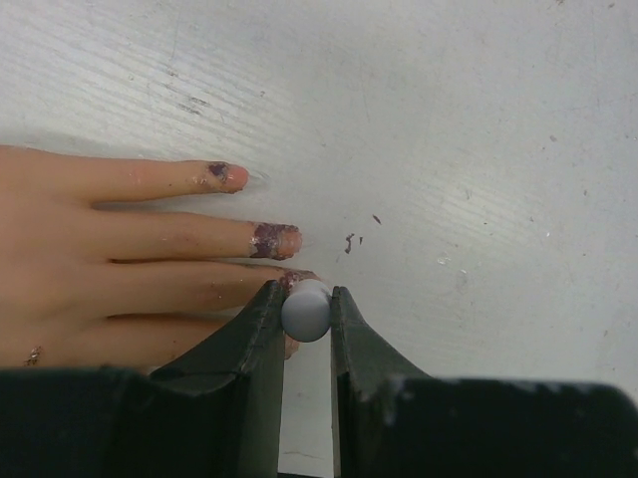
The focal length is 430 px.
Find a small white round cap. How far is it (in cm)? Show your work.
Location: (306, 314)
Edges: (304, 342), (307, 279)
Size in the image = √((307 − 304)² + (342 − 279)²) = 63 px
Physical size ≈ 1.9 cm
Depth = focal length × physical size / size in the image = 430 × 1.9 / 63 = 13.0 cm
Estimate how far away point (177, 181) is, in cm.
14.0
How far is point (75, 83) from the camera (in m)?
0.146
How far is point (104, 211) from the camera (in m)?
0.131
